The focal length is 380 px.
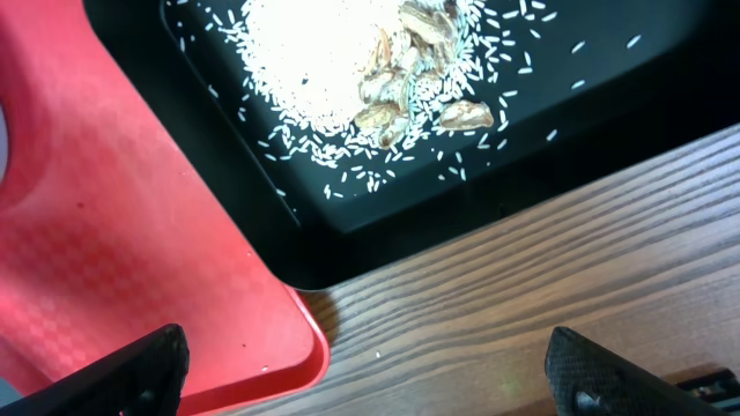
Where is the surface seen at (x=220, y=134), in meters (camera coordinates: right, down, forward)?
(-0.083, -0.041, 0.213)

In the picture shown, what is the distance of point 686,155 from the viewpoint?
0.650 ft

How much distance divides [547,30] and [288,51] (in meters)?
0.13

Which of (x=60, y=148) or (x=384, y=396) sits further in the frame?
(x=384, y=396)

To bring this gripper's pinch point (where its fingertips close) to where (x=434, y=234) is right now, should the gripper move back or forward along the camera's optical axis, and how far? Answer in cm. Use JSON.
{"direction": "forward", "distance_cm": 10.7}

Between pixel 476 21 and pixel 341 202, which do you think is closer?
pixel 476 21

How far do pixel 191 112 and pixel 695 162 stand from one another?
27.2 cm

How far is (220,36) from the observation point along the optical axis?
0.20m

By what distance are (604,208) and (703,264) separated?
0.07m

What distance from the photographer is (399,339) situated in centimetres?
27.5

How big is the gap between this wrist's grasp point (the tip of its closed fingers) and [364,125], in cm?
13.7

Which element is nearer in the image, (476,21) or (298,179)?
(476,21)

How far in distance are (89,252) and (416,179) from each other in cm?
24.4

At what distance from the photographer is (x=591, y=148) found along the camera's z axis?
0.621 ft

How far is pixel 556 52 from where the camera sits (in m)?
0.18

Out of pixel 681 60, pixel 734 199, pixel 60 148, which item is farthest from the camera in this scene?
pixel 60 148

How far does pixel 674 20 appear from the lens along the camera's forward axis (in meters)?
0.17

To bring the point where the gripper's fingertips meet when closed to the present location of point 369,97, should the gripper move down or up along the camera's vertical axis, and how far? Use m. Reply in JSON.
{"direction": "up", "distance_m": 0.092}

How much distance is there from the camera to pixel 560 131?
19.8cm

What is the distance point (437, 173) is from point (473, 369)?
0.16m

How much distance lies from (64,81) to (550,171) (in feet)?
0.92

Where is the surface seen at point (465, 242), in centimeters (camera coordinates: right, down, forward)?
(6.2, 2.2, 23.5)

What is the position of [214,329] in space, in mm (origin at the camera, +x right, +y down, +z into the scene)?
(-119, 96, 291)

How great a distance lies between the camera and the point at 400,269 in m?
0.25

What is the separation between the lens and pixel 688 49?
17.6cm

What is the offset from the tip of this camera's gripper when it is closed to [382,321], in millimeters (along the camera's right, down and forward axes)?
(11, 48, 175)

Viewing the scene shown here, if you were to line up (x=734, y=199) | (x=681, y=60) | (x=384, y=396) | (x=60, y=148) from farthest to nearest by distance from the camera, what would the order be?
1. (x=384, y=396)
2. (x=60, y=148)
3. (x=734, y=199)
4. (x=681, y=60)
